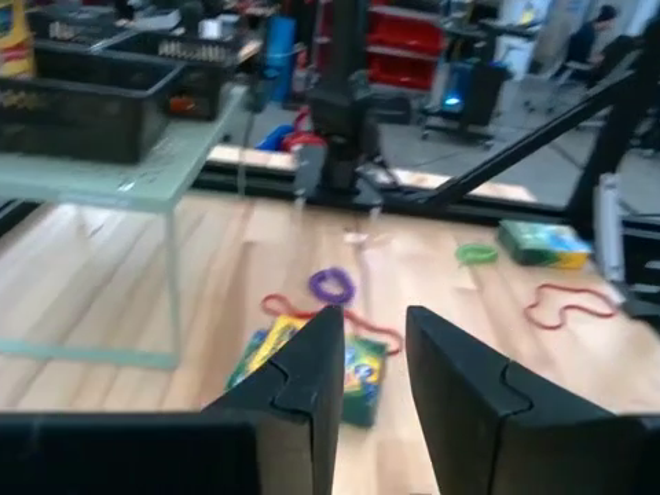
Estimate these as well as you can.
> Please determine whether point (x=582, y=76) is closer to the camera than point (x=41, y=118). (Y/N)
N
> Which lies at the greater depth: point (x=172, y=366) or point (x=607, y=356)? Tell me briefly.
It's point (x=607, y=356).
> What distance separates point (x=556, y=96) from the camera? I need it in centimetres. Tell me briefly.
Roughly 364.3 cm from the viewpoint.
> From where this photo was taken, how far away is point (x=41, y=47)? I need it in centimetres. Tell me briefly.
Somewhere near 35.3 cm.
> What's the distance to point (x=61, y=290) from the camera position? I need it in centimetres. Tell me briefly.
It's 41.7 cm away.
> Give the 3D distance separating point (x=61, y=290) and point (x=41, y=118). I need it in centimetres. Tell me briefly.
The distance is about 19.6 cm.
